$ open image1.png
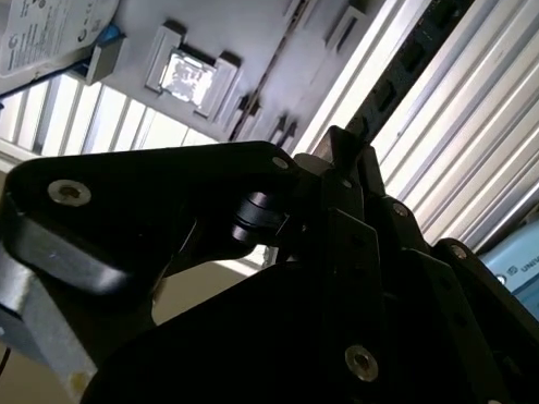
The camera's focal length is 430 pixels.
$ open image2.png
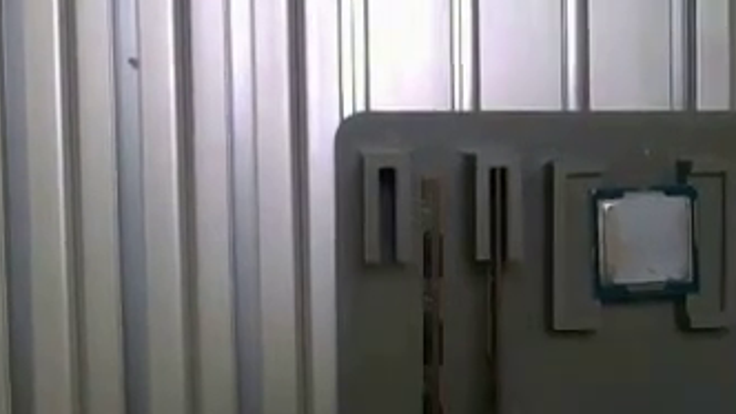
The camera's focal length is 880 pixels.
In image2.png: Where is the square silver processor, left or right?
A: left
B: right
B
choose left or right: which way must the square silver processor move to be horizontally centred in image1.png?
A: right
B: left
A
